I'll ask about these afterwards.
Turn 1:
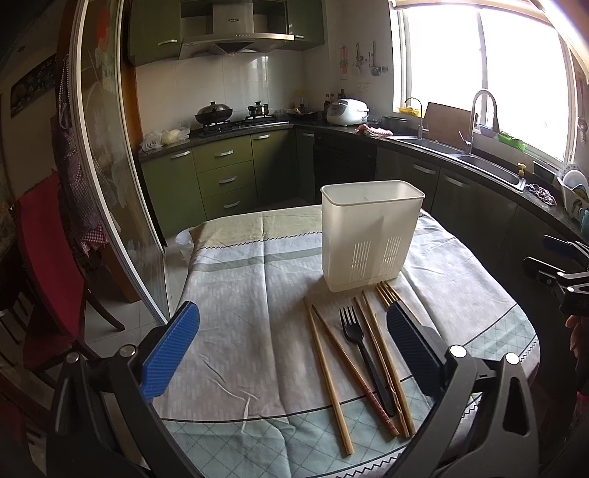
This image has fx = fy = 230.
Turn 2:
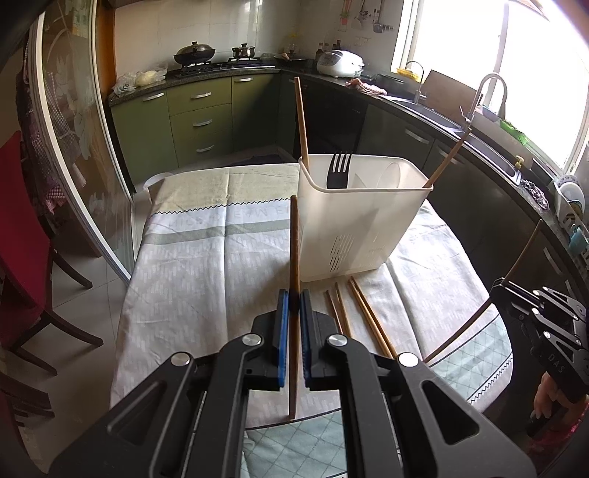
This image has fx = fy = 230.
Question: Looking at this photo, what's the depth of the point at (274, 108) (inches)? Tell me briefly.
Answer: About 64.1 inches from the camera.

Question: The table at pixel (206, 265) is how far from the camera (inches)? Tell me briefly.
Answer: Around 12.1 inches.

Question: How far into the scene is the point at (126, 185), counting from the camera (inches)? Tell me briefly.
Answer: 50.6 inches.

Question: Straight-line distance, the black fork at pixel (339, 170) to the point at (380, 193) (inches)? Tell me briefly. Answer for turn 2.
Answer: Around 2.5 inches, point to point.

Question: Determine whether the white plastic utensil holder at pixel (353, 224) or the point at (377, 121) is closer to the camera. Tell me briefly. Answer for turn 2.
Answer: The white plastic utensil holder at pixel (353, 224) is closest.

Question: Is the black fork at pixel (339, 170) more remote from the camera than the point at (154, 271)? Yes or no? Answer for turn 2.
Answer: No

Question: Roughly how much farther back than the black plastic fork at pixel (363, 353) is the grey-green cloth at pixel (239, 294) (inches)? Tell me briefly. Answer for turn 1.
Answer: I'd say 4.0 inches.

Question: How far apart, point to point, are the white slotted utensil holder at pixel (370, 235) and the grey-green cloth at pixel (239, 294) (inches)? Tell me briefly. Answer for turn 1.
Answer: Around 8.8 inches, point to point.

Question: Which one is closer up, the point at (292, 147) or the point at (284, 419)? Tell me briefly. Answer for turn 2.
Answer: The point at (284, 419), by the look of it.

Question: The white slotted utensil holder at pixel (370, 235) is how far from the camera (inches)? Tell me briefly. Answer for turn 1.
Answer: About 11.5 inches from the camera.

